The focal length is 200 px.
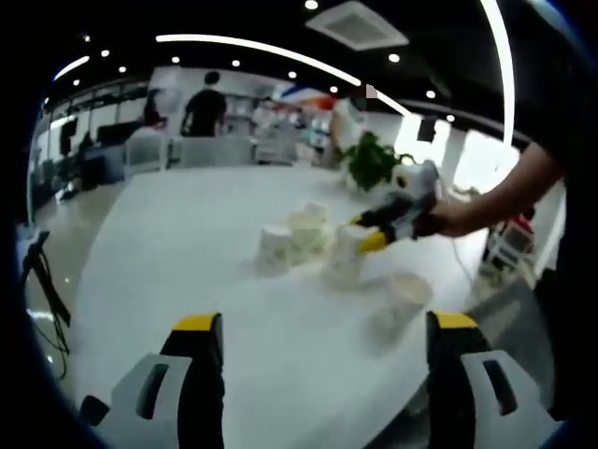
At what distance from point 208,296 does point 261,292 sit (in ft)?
0.295

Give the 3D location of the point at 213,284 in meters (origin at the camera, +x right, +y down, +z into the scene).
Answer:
(-0.182, 0.093, 0.296)

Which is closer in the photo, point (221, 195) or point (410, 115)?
point (221, 195)

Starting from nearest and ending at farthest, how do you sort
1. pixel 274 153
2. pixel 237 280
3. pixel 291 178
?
pixel 237 280 < pixel 291 178 < pixel 274 153

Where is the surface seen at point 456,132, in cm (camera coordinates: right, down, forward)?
(337.1, -241.4, 362.6)

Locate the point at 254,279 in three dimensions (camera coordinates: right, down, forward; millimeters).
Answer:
(-117, 88, 335)

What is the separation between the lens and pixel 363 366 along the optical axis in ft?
0.732

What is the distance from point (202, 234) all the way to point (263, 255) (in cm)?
19.6

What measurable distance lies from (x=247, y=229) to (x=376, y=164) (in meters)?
0.581

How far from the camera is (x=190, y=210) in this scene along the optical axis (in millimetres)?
500

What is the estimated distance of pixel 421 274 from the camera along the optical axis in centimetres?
45.5

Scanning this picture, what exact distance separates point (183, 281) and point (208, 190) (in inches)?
19.14

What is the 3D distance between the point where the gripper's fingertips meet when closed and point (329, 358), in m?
0.161

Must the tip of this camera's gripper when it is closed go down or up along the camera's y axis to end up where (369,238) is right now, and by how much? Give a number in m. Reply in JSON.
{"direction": "up", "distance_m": 0.038}

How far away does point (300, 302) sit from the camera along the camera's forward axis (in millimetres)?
312

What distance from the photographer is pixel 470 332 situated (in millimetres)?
68

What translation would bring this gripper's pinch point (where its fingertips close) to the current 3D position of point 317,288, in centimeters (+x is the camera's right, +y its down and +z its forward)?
(-0.2, 5.5, 22.7)

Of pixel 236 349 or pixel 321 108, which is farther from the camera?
pixel 321 108

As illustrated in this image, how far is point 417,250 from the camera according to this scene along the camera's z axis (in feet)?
1.890

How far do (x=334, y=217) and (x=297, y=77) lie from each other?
5319 millimetres

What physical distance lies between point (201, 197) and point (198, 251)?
318 millimetres

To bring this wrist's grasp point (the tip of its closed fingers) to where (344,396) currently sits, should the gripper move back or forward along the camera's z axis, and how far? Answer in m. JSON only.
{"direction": "forward", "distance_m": 0.055}

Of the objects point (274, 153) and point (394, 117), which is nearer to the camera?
point (274, 153)

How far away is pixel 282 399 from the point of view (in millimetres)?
163

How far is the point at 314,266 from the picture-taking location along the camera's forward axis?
409 mm

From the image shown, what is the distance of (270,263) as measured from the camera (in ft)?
1.131

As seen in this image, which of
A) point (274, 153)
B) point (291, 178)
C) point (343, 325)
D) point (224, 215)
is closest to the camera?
point (343, 325)
